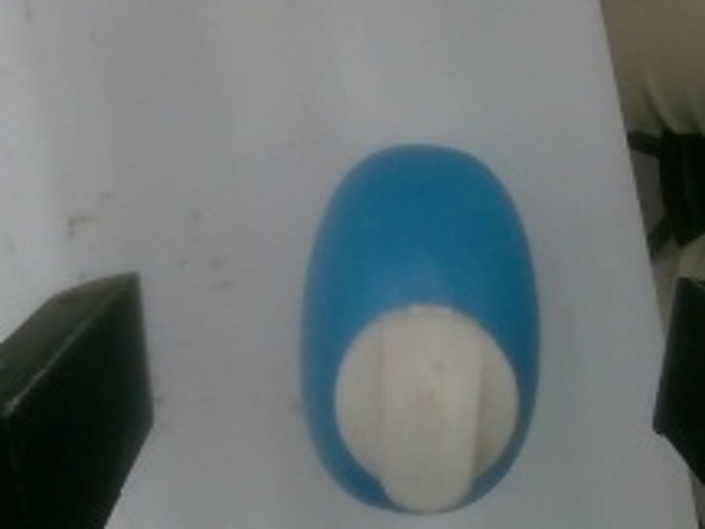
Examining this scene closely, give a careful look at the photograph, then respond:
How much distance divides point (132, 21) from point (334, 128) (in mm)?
99

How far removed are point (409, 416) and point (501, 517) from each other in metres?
0.218

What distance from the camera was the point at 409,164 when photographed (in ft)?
0.521

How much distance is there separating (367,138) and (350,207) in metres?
0.157

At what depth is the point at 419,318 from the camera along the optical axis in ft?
0.426

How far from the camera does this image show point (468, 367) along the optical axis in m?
0.126

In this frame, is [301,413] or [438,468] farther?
[301,413]

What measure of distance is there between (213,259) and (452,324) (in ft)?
0.653

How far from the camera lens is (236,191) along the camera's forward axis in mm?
309

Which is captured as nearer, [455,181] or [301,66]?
[455,181]

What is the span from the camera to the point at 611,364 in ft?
1.014

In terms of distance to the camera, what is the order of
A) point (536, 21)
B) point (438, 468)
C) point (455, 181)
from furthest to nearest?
point (536, 21)
point (455, 181)
point (438, 468)

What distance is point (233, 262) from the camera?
0.311 m

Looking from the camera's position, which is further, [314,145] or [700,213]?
[700,213]

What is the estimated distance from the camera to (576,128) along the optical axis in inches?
11.86

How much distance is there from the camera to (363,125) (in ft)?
0.999

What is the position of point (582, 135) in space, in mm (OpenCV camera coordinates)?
(96, -54, 301)

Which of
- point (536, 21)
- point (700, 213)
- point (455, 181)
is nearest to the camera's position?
point (455, 181)

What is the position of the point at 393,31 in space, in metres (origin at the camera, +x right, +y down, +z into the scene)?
(0.017, -0.098, 0.301)

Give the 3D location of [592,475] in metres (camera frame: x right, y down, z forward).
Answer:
(0.107, 0.094, 0.313)

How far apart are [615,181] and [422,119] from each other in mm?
85

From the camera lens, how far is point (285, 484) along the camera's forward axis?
319 mm

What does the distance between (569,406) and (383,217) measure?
200mm
